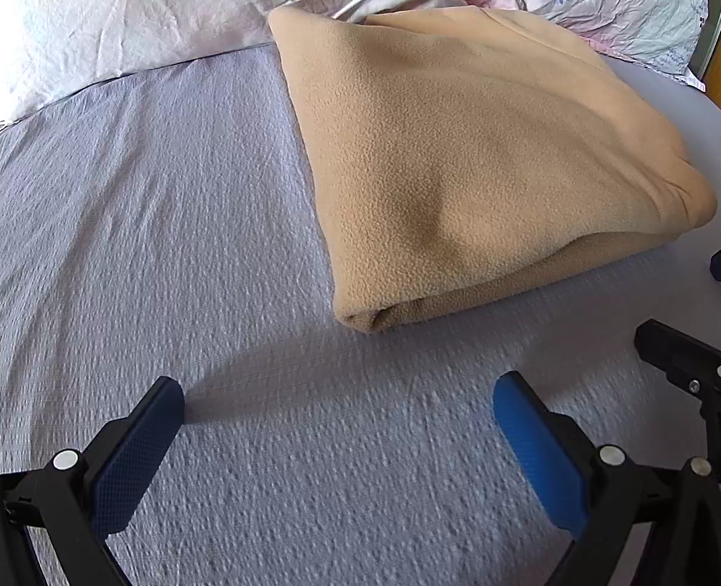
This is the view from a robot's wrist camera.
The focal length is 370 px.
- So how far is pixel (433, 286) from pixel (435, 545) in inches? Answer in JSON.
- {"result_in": 2.9}
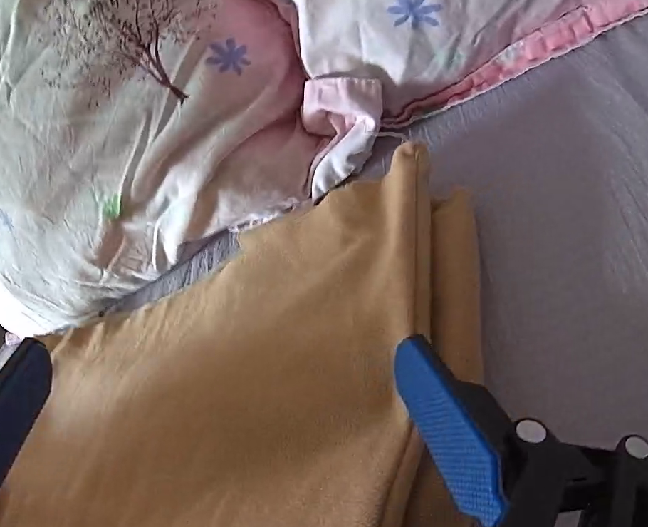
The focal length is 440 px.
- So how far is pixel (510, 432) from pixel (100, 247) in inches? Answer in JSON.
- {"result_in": 12.2}
